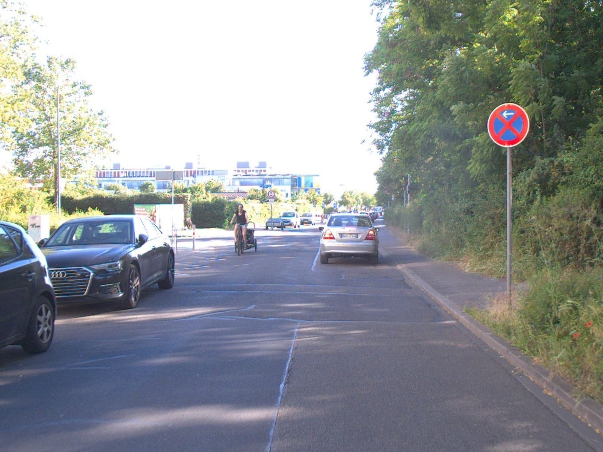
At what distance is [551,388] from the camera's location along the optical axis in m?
6.21

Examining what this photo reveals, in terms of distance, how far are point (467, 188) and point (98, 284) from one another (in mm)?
13831

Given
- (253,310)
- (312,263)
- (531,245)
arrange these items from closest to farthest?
(253,310) → (531,245) → (312,263)

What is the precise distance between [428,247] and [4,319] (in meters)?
17.8

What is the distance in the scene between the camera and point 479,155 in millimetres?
17751

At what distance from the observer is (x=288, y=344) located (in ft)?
27.2

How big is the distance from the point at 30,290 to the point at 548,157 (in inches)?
518

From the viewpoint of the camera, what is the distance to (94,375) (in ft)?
22.3

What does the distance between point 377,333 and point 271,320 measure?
1.71 meters

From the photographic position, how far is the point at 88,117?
4975 cm

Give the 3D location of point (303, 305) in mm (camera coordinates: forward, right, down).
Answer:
(11705, 34, 1230)

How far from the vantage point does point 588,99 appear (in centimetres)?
1829

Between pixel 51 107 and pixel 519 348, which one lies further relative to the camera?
pixel 51 107

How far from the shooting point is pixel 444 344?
8354 millimetres

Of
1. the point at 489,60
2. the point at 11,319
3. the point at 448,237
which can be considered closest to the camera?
the point at 11,319

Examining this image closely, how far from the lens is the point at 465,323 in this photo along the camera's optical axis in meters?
10.0

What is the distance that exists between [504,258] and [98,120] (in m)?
37.8

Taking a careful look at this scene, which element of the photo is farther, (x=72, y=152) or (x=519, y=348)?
(x=72, y=152)

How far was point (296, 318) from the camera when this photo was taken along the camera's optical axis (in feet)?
34.2

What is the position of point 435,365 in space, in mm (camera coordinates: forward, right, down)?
(7185, 1353, 1339)

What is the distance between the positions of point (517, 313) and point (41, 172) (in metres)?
42.3

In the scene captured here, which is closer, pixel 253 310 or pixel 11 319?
pixel 11 319

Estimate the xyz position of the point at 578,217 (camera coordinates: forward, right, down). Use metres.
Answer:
(14.29, 5.64, -0.16)
